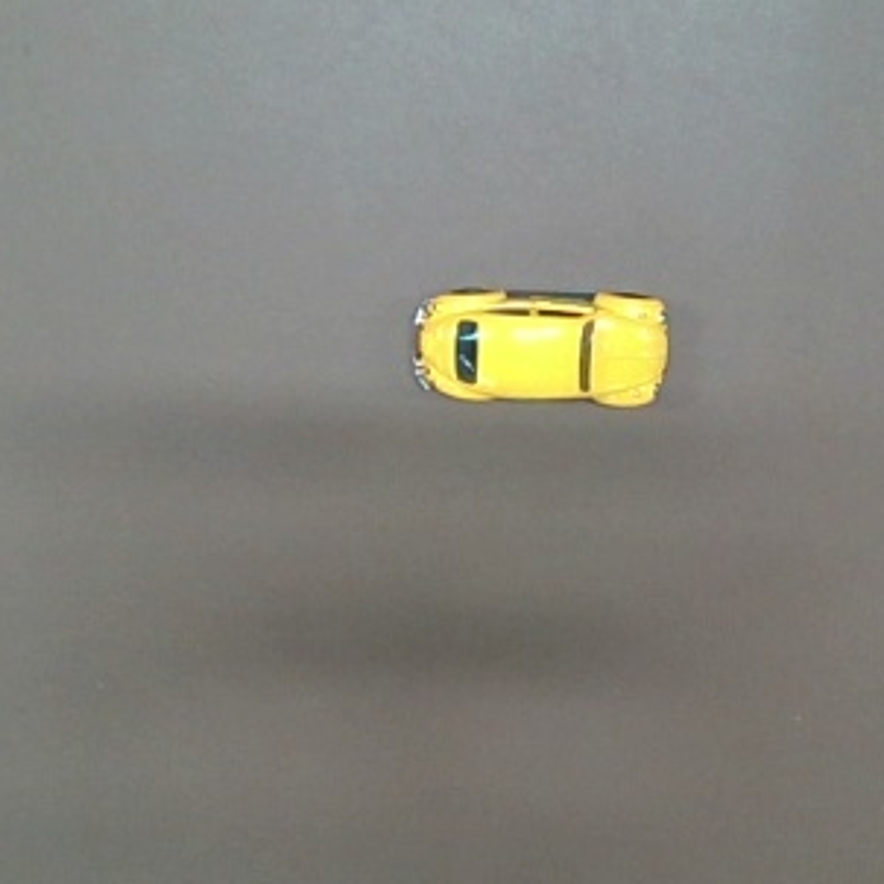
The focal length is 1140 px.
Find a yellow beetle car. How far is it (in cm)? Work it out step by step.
Location: (487, 346)
Opposite edges: (413, 342), (665, 351)
Apparent span = √((665 - 413)² + (351 - 342)²) = 252 px
True span ≈ 10.6 cm
Distance = focal length · true span / apparent span = 1140 · 10.6 / 252 = 48.0 cm
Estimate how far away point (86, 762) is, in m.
0.55
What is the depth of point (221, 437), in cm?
51.0
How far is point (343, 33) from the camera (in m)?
0.47
